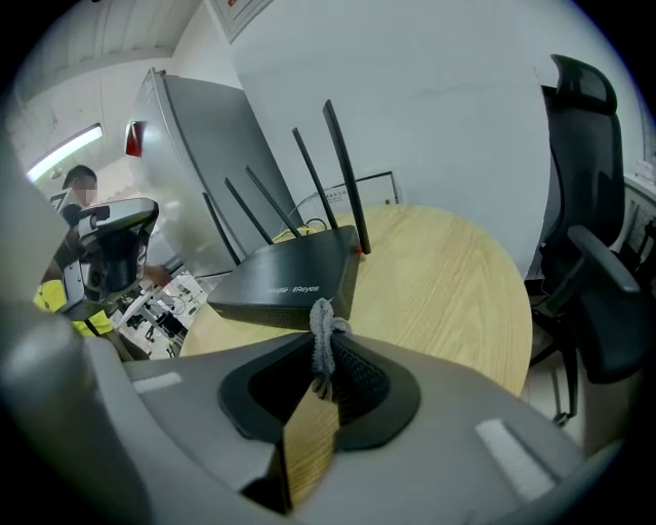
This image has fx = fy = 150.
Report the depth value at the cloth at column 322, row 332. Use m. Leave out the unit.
0.101
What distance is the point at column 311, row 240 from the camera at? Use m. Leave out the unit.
0.246
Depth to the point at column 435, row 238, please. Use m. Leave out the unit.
0.199
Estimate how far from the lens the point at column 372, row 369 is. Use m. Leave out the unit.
0.061
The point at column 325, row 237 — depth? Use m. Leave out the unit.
0.237
